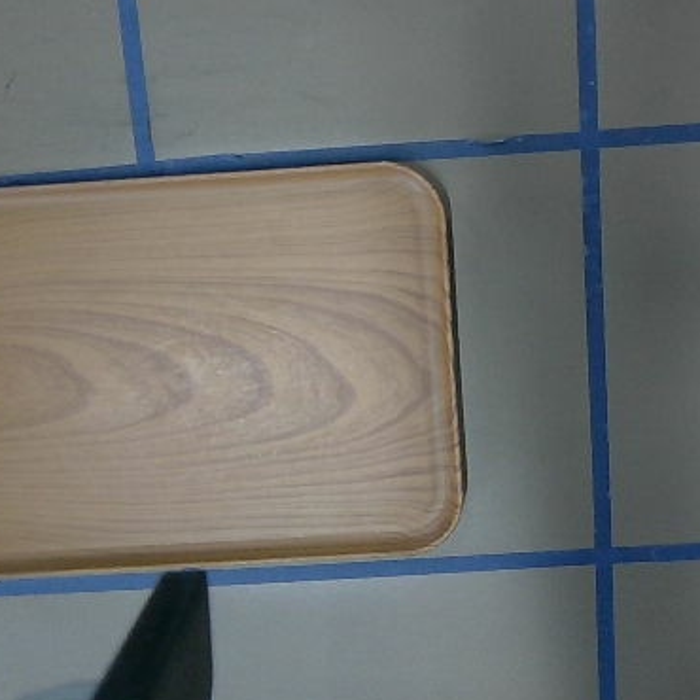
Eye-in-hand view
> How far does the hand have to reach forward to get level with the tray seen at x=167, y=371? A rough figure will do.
0.34 m
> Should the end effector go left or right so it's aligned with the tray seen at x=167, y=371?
left
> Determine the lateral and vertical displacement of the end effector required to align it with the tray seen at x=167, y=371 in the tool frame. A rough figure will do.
0.15 m left; 0.03 m down
